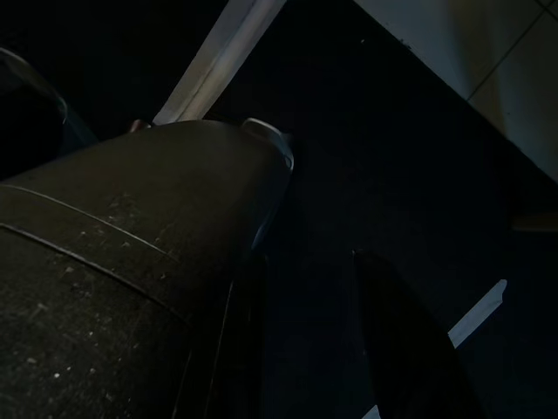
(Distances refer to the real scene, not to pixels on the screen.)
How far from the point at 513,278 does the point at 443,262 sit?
12.4cm

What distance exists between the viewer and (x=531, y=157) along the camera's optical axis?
1.855ft

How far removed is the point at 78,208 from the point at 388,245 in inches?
22.27

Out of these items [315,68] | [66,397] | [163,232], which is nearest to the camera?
[66,397]

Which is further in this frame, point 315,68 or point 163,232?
point 315,68

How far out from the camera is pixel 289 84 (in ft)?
1.812

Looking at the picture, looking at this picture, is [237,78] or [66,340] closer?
[66,340]

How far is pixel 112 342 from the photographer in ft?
0.232

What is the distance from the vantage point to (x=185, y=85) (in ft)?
1.901

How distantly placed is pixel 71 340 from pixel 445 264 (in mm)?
628

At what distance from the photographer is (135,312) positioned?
7.8 centimetres

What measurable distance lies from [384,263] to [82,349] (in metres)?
0.073

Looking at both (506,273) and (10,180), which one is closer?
(10,180)

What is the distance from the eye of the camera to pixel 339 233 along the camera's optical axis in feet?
1.973

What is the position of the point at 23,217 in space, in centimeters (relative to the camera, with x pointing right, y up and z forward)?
(-6.2, -0.3, 8.5)

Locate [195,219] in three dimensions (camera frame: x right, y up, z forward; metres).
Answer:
(-0.025, -0.004, 0.108)

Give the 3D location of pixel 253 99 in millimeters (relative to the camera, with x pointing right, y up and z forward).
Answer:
(-41, 167, 560)

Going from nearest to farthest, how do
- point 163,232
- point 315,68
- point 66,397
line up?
point 66,397 < point 163,232 < point 315,68

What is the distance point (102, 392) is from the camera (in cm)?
7.3

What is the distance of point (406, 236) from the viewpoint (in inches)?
23.46

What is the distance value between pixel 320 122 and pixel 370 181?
12.7cm

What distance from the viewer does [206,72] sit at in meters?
0.572

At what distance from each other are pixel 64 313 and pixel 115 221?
26mm
